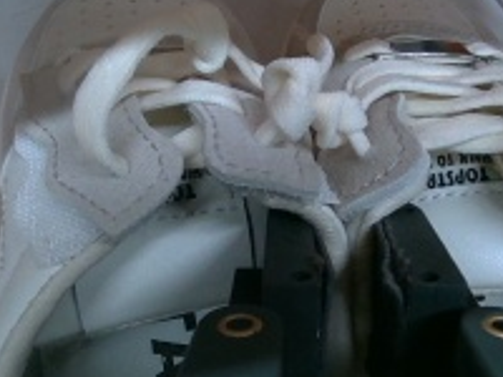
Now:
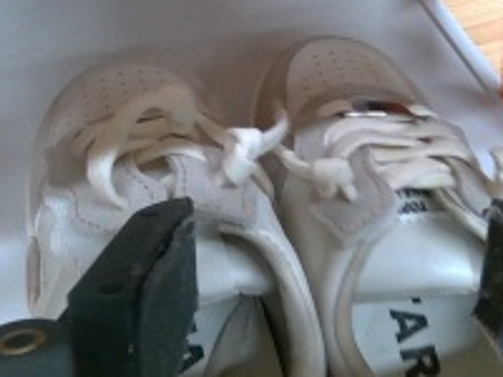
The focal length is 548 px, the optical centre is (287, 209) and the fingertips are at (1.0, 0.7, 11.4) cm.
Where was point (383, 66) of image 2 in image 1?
[439, 1]
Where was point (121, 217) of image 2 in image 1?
[117, 187]
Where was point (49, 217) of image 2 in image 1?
[18, 168]
